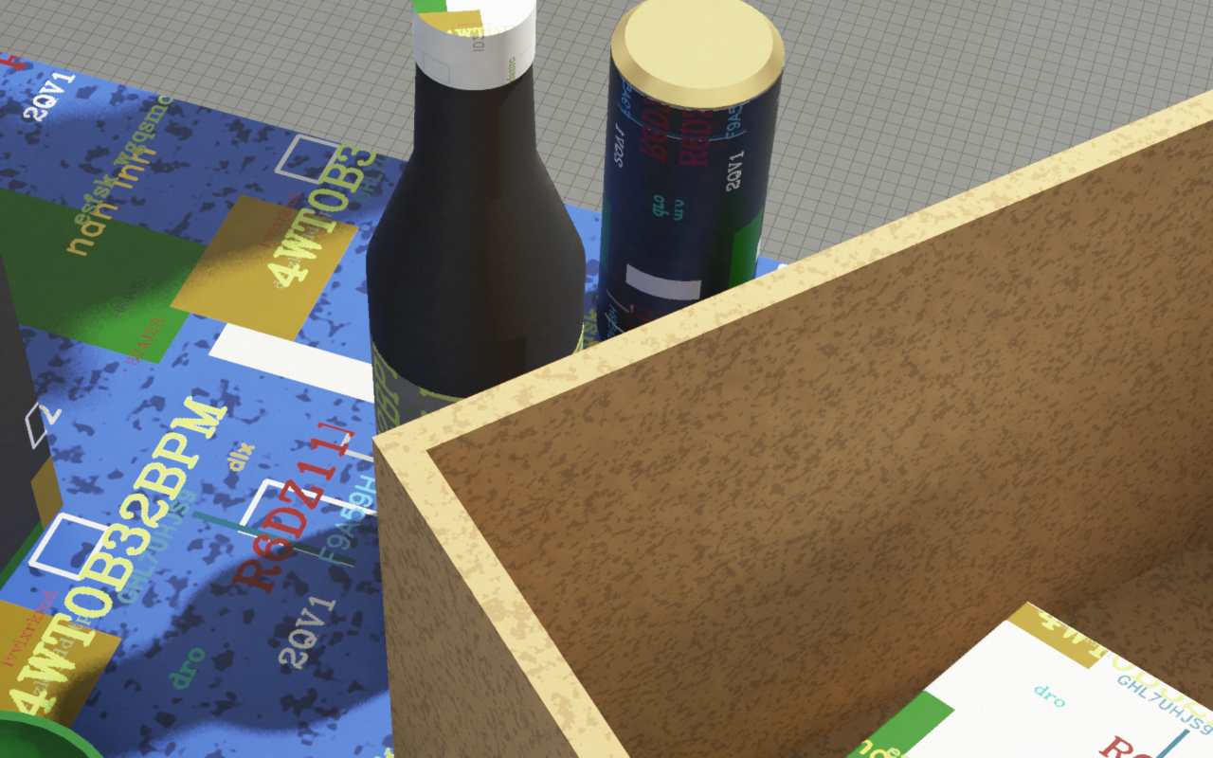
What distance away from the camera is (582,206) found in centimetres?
169.9

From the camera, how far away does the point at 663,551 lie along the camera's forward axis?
534mm

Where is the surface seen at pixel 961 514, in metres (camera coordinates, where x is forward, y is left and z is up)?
(0.606, -0.098, -0.037)

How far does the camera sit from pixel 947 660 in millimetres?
673

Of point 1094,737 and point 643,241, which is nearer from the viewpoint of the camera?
point 1094,737

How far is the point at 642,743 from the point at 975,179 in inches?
47.06

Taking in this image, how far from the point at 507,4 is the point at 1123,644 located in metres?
0.301

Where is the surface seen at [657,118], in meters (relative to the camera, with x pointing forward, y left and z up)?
(0.661, -0.015, 0.078)

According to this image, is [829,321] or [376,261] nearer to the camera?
[829,321]

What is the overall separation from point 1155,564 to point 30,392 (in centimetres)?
35.7

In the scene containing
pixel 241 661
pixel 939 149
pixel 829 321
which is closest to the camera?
pixel 829 321

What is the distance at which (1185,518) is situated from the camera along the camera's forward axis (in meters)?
0.693

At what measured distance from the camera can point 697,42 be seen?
66.7 cm

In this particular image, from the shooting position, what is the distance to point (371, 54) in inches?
70.94

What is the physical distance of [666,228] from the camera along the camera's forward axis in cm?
69.5

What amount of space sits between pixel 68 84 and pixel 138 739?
0.960 ft

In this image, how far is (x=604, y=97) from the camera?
1.780 meters
